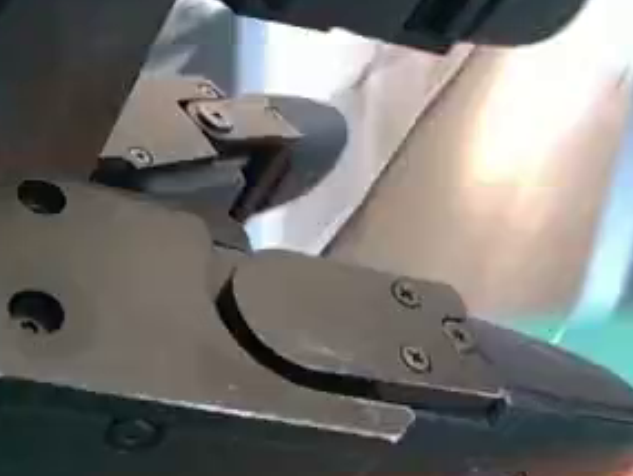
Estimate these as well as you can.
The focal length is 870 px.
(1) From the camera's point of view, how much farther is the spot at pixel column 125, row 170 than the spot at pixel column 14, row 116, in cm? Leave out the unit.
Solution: 4.4
